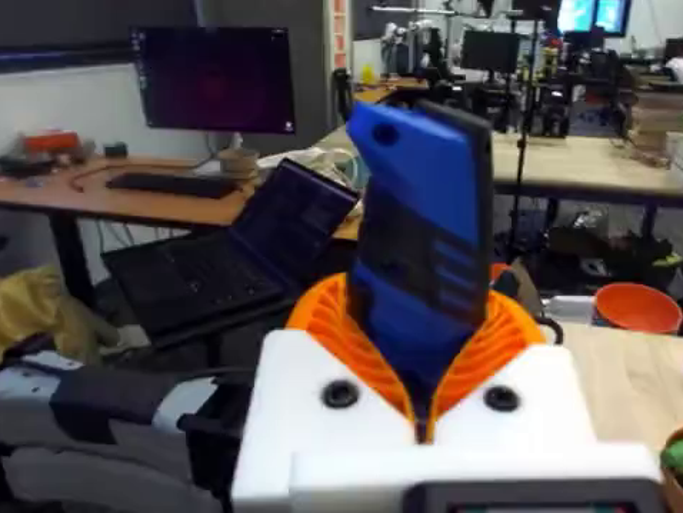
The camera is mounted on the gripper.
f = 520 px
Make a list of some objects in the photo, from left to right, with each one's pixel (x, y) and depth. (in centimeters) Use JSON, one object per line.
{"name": "black computer monitor", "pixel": [190, 77], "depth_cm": 192.0}
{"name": "black keyboard", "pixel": [203, 187], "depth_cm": 175.7}
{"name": "black keyboard", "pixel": [213, 270], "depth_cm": 94.2}
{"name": "black laptop", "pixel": [263, 259], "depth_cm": 98.2}
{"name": "black computer monitor", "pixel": [482, 50], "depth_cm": 482.2}
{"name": "black computer monitor", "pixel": [593, 39], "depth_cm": 573.4}
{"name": "orange bucket", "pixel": [635, 307], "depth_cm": 103.7}

